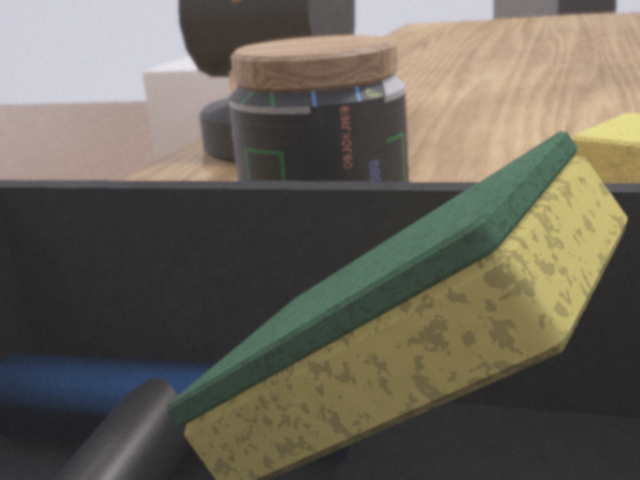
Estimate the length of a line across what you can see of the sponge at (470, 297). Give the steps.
Real span ≈ 10.9 cm
Endpoints: (206, 465), (617, 204)
Span in the image = sqrt((617 - 206)^2 + (465 - 204)^2) = 487 px
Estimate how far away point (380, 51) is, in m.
0.334
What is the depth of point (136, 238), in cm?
27.4
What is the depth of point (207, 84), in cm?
255.3
